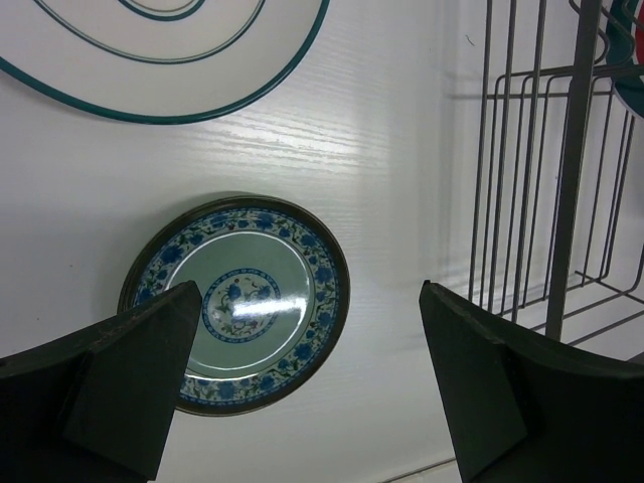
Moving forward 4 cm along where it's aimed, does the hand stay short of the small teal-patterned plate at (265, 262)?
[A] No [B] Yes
[B] Yes
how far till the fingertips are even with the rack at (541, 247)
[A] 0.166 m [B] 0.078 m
[A] 0.166 m
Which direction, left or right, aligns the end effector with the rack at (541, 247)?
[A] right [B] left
[A] right
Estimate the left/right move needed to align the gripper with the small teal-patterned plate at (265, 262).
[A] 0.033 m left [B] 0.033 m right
[A] 0.033 m left
